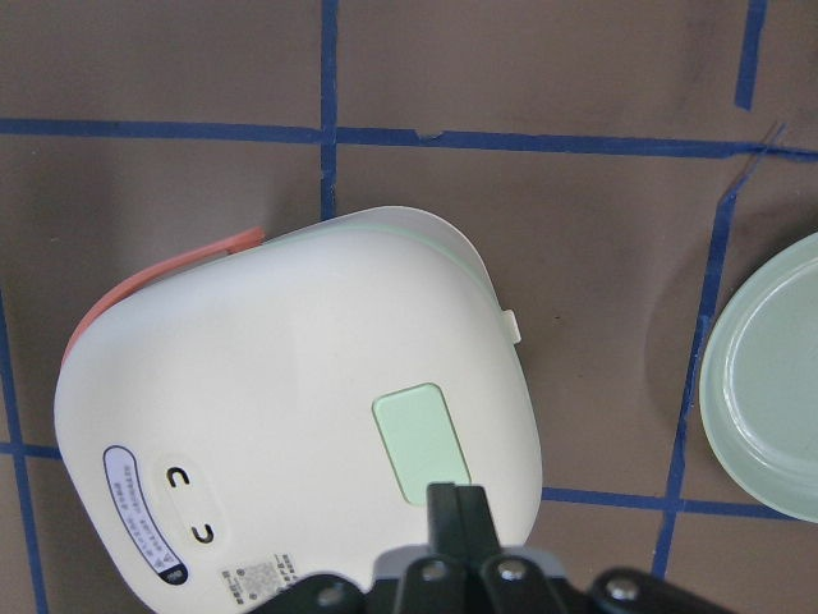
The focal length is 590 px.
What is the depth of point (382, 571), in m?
0.176
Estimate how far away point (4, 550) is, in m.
0.482
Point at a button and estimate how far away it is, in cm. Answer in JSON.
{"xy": [428, 445], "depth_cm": 21.3}
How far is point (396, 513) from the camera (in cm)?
22.1
